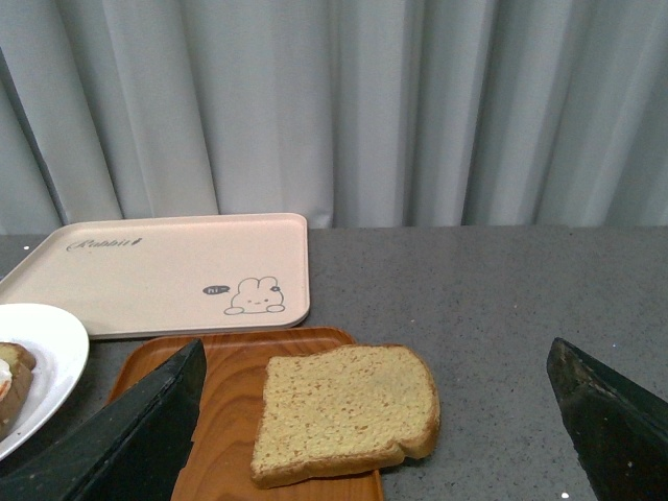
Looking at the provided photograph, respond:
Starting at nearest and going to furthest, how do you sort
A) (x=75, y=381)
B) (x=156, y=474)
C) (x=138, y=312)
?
1. (x=156, y=474)
2. (x=75, y=381)
3. (x=138, y=312)

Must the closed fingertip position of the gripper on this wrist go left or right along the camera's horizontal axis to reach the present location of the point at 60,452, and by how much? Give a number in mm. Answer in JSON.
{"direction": "left", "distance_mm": 50}

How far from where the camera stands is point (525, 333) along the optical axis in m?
0.44

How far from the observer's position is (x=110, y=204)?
634mm

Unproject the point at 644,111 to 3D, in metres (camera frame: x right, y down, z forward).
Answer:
(0.434, -0.202, 0.576)

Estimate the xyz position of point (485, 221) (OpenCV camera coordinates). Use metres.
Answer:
(0.254, -0.056, 0.696)

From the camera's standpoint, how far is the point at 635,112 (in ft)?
1.87

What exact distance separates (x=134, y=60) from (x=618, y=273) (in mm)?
675

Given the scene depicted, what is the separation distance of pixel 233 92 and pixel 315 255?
9.73 inches

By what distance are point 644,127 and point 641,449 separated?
690 millimetres

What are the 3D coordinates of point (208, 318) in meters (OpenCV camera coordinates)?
(-0.143, 0.072, 0.468)

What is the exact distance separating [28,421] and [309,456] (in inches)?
8.86

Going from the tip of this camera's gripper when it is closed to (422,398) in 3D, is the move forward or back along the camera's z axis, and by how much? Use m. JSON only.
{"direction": "forward", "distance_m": 0.220}

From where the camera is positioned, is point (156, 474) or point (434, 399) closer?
point (156, 474)

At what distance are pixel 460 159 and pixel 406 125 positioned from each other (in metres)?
0.10

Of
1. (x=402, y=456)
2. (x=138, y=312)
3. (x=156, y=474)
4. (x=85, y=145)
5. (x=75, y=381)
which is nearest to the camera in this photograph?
(x=156, y=474)

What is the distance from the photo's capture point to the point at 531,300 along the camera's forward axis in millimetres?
491

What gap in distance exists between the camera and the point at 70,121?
0.56 metres

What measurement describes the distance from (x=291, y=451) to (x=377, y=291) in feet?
0.80

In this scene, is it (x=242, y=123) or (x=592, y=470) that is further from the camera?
(x=242, y=123)

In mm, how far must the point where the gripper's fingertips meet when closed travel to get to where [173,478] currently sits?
50

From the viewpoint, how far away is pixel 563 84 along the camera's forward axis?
1.886 feet

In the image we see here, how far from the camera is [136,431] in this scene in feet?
0.23

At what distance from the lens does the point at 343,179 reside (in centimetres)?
64.3

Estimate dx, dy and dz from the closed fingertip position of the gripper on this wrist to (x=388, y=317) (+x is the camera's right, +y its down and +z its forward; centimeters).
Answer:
(5.3, 4.8, 36.7)

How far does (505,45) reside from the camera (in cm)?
56.7
